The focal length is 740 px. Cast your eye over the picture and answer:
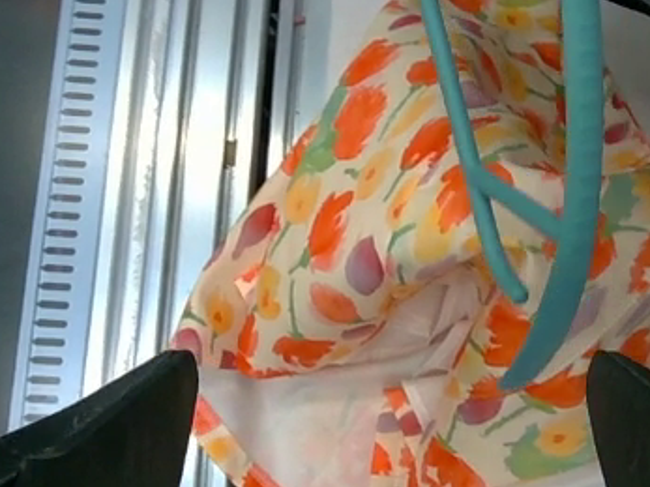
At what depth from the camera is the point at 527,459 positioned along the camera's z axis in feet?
1.07

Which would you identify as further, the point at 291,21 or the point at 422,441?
the point at 291,21

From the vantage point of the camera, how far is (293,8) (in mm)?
492

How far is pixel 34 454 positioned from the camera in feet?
0.31

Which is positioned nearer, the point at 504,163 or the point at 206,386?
the point at 504,163

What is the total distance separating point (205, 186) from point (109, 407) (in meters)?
0.36

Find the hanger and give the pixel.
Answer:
[583,98]

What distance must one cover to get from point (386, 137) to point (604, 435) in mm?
220

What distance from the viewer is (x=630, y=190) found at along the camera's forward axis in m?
0.29

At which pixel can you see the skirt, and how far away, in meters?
(354, 285), 0.329 meters

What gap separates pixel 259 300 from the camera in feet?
1.28

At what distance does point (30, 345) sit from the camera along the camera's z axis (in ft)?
1.48

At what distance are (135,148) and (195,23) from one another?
0.09 meters

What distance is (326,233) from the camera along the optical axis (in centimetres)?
34.4

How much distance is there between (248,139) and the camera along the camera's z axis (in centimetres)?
47.3

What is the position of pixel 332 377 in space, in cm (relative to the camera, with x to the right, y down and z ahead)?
(0.5, 8.1, 44.2)

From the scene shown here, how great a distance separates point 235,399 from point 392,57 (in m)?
0.22

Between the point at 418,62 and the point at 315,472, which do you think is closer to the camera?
the point at 418,62

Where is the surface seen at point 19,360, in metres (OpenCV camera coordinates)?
(-0.179, 0.069, 0.448)
